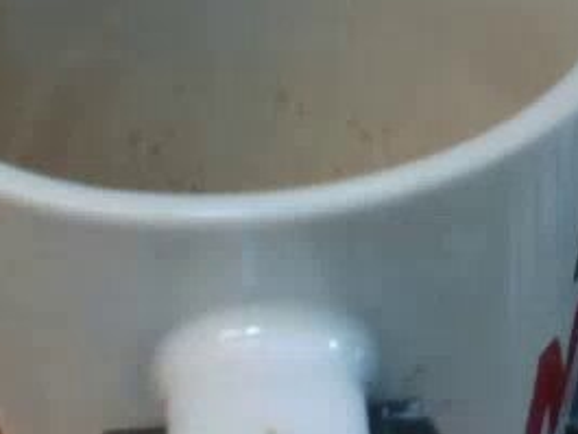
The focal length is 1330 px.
The nearer to the camera, of the spot at (123, 151) and the spot at (509, 223), is the spot at (509, 223).
The distance from the spot at (33, 145) to the spot at (502, 391) is 2.8 in.
In this photo, of the spot at (210, 251) and the spot at (500, 326), the more distant one is the spot at (500, 326).
Straight-line distance, the spot at (500, 326) to the spot at (210, 251): 1.4 in.
The spot at (321, 140) is at a depth of 7.3 in.
Taking depth into account, the spot at (123, 151) and the spot at (509, 223) are 3.1 in apart.
The spot at (33, 145) lies at roughly 6.8 in from the camera.
